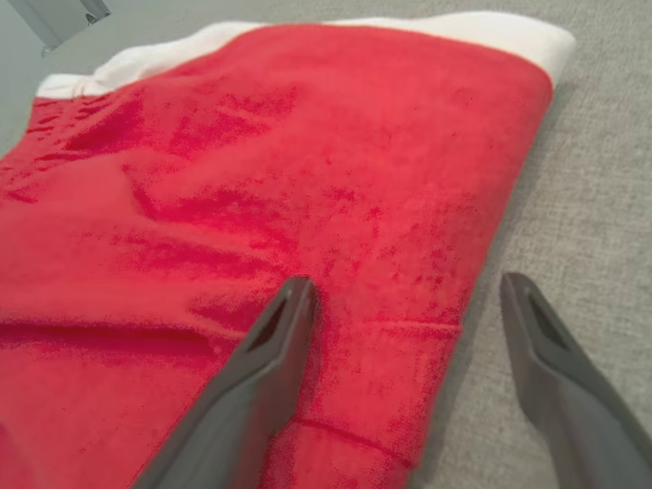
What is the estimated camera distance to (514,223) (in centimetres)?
13.1

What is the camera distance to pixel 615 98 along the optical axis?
0.485 feet

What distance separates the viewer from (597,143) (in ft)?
0.452

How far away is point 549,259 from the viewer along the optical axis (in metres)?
0.119

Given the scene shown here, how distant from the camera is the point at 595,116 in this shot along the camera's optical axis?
14.6cm

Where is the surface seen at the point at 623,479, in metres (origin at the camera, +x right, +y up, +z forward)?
(0.040, -0.032, 0.058)

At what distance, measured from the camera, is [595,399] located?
0.230ft

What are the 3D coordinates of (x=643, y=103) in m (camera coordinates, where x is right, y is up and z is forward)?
(0.104, 0.047, 0.141)

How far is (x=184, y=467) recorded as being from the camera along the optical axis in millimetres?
68

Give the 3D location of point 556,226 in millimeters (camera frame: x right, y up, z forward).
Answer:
(64, 5, 124)

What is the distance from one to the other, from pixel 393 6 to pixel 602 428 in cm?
26.0

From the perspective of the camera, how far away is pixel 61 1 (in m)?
0.991

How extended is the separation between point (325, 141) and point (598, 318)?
0.300ft

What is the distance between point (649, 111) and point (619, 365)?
90 mm

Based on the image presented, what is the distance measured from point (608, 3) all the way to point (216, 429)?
220mm

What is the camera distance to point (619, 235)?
0.115 meters
